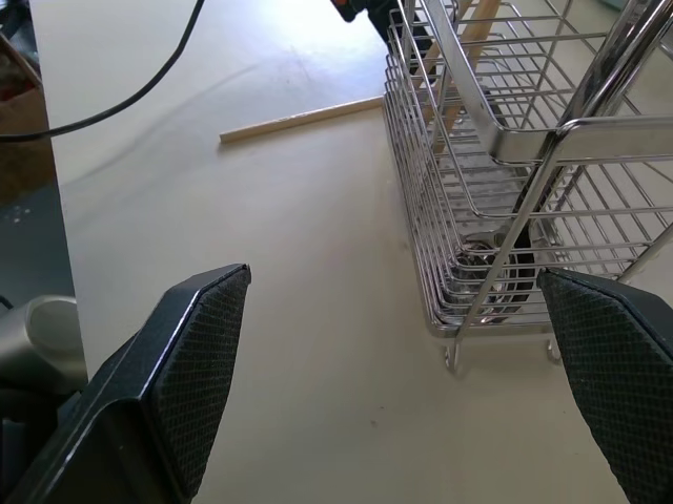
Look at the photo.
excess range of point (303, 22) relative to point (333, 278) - 201 mm
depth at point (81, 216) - 291 mm
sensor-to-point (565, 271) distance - 96 mm
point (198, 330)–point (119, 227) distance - 248 mm
